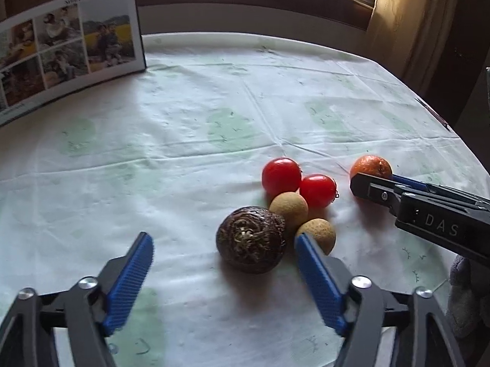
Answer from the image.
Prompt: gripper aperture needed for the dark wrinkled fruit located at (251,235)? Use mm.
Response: About 39 millimetres.

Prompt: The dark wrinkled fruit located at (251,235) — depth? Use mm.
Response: Close to 122 millimetres.

